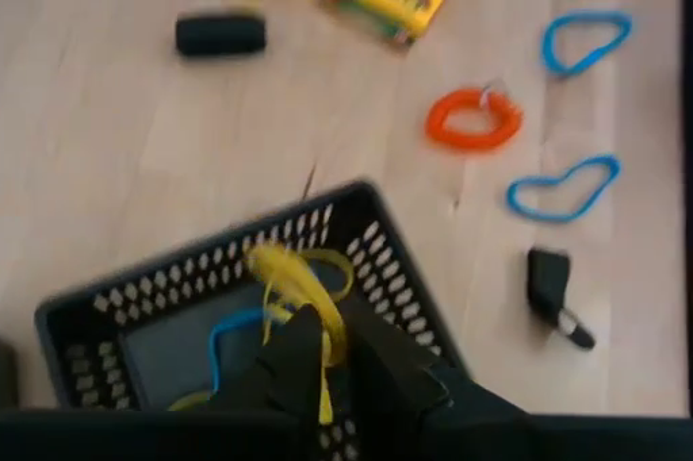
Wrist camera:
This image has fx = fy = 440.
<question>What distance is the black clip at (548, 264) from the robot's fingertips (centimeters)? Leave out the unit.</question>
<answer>18.9</answer>
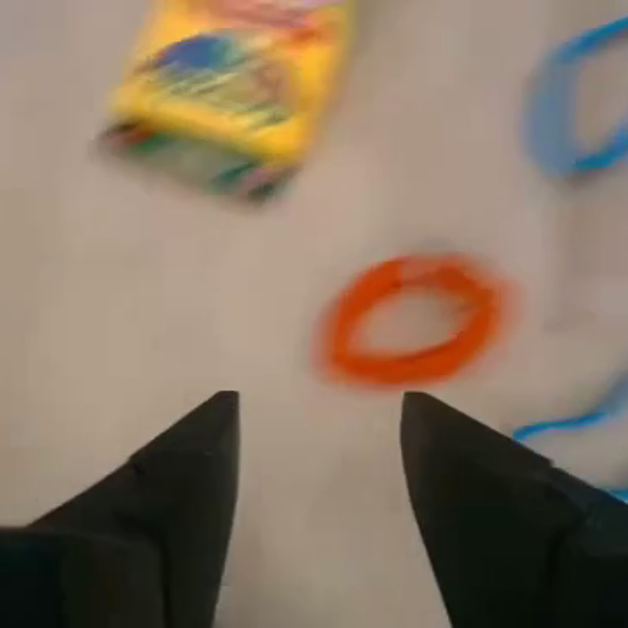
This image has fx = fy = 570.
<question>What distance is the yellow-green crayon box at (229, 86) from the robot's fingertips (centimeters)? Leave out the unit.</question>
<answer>13.8</answer>
